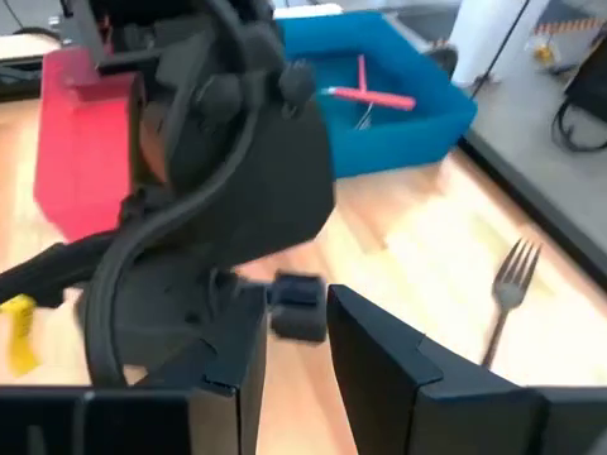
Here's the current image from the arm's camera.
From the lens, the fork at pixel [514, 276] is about 0.359 metres away.
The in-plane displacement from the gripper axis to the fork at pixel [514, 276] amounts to 0.212 metres right and 0.109 metres down.
